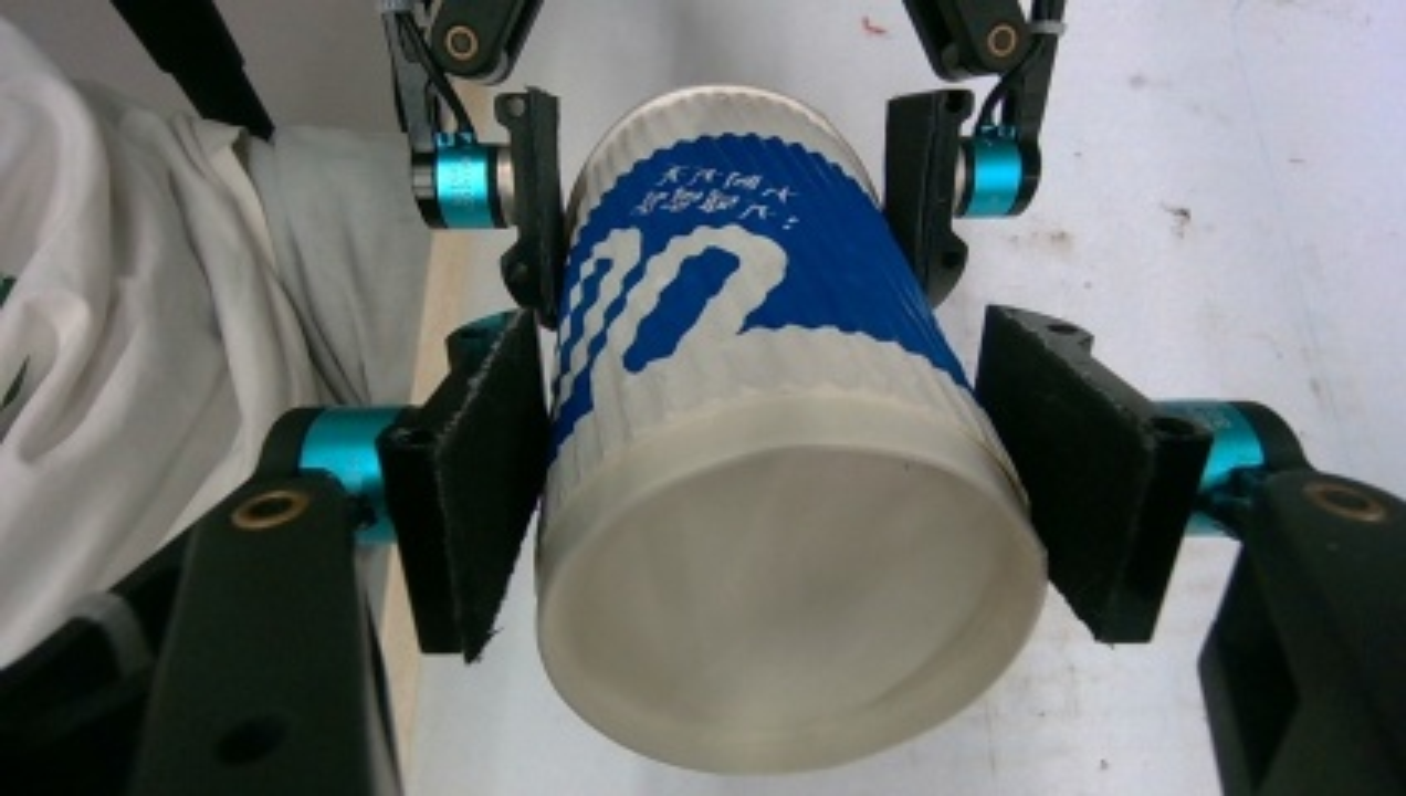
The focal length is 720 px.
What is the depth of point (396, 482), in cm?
7.1
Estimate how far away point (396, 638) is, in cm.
20.4
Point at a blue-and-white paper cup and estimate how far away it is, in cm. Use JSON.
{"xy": [794, 555], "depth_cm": 7.6}
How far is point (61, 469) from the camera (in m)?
0.229
